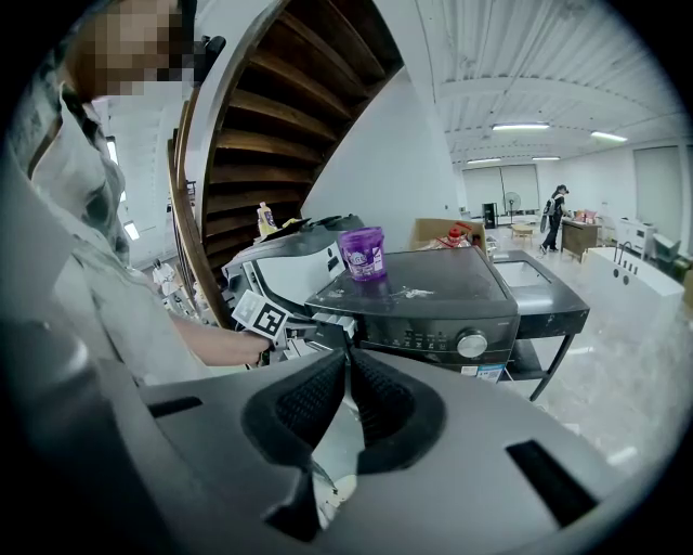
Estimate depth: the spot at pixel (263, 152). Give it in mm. 1105 millimeters.
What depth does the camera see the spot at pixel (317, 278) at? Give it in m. 0.838 meters.
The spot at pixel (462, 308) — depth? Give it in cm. 31.9 centimeters.
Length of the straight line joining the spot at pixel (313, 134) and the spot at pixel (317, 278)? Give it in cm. 147.4 centimeters.
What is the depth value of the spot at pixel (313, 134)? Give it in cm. 131.5 centimeters.
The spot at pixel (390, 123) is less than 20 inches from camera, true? No.
